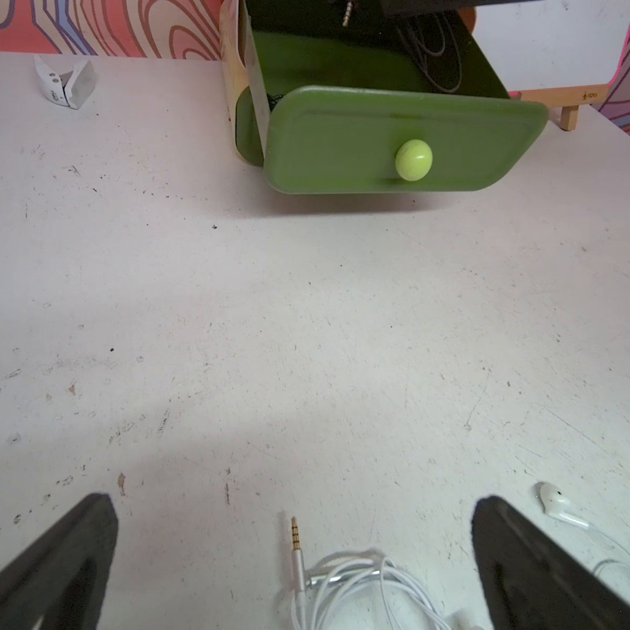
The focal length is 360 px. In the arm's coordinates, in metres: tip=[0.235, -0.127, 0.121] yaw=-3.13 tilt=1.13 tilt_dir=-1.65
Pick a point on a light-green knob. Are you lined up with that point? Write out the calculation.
Light-green knob: pixel (415, 152)
Where the gripper would land, going straight down: (264, 558)
Error right in the picture ≈ 0.076 m
Error up in the picture ≈ 0.199 m
Picture right, in the arm's axes = (cos(yaw), sin(yaw)) = (cos(-3.13), sin(-3.13)) = (-1.000, -0.012)
Picture up, in the arm's axes = (-sin(yaw), cos(yaw)) = (0.012, -1.000)
Move = error right · picture right + error up · picture up = 0.076 · (-1.000, -0.012) + 0.199 · (0.012, -1.000) = (-0.074, -0.200) m
New position = tip + move = (0.235, -0.127) + (-0.074, -0.200) = (0.161, -0.327) m
Length of the move = √((-0.074)² + (-0.200)²) = 0.213 m
Lined up (within 0.02 m)? 0.213 ≥ 0.02, so no
